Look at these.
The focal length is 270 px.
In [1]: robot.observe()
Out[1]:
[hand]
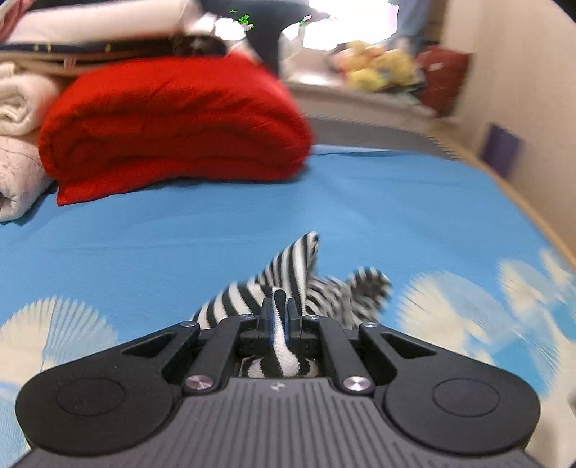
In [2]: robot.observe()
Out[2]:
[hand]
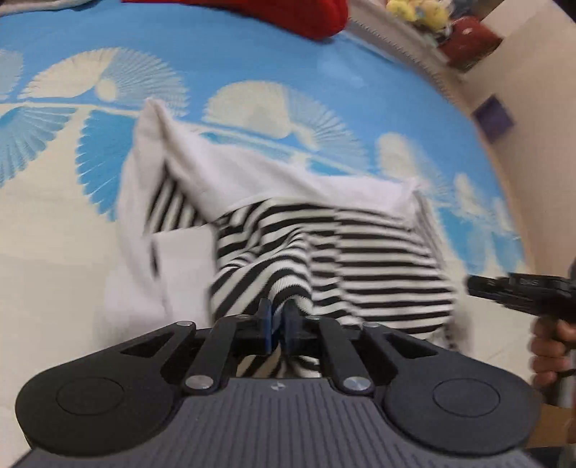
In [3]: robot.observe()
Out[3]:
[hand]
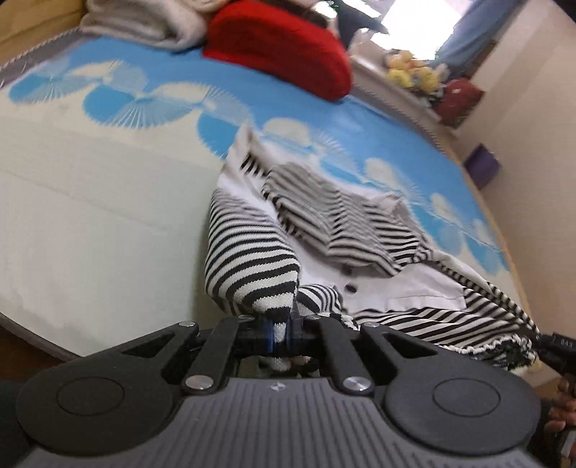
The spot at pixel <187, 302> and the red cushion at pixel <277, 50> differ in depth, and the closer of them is the spot at pixel <187, 302>.
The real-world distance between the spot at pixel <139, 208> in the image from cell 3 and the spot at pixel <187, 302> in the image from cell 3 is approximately 16.0 cm.
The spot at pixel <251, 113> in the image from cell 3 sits 63.2 cm from the camera.
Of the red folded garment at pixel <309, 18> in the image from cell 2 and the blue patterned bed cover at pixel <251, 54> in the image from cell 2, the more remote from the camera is the red folded garment.
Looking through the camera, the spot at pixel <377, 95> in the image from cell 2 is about 56.5 cm away.
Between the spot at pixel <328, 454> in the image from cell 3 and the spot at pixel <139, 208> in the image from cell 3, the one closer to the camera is the spot at pixel <328, 454> in the image from cell 3.
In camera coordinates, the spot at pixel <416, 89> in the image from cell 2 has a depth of 76.3 cm.
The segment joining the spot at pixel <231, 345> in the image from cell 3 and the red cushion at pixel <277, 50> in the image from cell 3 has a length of 95.0 cm.
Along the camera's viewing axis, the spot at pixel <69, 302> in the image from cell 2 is 17.4 cm out.
